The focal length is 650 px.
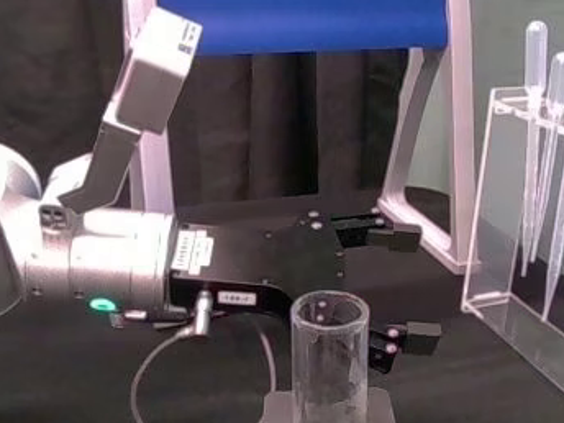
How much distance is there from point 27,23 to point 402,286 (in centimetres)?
85.3

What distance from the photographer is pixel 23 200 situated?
36.0cm

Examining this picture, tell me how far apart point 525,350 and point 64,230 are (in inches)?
14.13

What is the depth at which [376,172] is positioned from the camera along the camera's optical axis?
38.72 inches

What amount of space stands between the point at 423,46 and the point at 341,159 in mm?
387

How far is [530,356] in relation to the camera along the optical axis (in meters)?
0.499

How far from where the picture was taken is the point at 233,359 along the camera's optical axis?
49.7cm

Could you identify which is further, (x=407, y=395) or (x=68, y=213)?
(x=407, y=395)

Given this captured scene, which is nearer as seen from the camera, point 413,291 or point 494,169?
point 494,169

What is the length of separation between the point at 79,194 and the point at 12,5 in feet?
3.021

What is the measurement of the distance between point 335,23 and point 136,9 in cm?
16.9

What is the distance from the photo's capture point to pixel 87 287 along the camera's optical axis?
0.359 m

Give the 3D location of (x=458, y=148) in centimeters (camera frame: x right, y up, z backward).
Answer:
(16.7, 6.0, -60.8)

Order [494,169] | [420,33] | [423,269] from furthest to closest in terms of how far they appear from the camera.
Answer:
[423,269], [420,33], [494,169]

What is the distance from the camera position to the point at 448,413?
446mm

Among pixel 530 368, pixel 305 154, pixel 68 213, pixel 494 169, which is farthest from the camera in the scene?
pixel 305 154

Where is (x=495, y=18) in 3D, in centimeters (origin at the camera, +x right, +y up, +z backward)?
(39.1, 35.2, -116.0)

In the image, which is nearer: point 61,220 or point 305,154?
point 61,220

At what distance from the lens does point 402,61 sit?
3.091 ft

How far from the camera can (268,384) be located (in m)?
0.471

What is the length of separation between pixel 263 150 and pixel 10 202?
30.17 inches

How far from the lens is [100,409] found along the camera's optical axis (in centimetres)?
44.7

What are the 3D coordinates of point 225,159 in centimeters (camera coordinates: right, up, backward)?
(-10.2, 9.4, -116.9)
